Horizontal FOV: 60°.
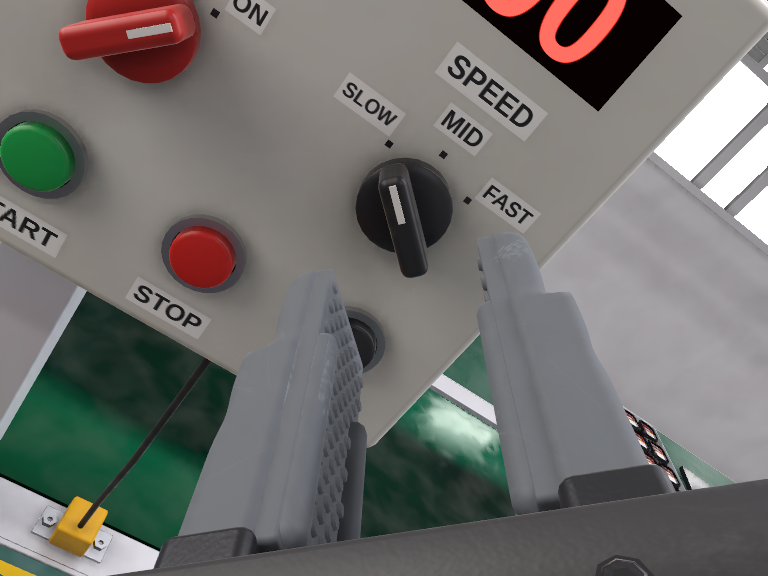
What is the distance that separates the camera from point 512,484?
84mm

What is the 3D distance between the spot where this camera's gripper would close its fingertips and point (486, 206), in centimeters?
8.0

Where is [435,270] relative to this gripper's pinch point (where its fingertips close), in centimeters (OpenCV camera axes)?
(1.1, -1.0, 8.1)

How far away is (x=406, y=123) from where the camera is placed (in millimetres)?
209

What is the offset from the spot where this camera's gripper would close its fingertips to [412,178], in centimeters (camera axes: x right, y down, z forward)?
(0.2, -3.9, 5.7)

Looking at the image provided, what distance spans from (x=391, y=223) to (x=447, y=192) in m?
0.025

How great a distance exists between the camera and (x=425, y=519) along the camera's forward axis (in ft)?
2.247

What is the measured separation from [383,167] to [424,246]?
0.028 metres

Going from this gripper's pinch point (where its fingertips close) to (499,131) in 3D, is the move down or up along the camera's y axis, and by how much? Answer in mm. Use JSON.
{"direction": "up", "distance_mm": 53}

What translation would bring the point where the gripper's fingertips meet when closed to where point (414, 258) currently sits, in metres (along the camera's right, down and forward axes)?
(0.002, -0.013, 0.052)

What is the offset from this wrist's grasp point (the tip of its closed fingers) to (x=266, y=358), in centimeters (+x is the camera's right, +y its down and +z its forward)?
(-2.9, 0.9, -3.3)

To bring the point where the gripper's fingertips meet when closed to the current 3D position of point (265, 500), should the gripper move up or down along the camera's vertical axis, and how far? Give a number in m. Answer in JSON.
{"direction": "down", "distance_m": 0.025}

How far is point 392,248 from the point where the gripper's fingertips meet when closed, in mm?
72

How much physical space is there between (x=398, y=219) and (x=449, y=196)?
24mm

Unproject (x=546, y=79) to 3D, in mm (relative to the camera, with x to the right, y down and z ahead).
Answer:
(49, -63, 202)

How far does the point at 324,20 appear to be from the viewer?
0.196 m

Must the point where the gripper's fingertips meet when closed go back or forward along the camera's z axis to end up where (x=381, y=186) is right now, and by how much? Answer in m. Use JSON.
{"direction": "forward", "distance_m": 0.043}

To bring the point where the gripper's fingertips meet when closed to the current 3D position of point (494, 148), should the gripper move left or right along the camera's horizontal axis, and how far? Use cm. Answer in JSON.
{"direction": "right", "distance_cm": 2.8}

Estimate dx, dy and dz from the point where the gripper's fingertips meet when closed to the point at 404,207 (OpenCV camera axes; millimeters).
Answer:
(-1, -28, 45)

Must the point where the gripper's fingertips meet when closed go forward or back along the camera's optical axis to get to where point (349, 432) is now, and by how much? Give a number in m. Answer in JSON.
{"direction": "back", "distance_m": 0.021}
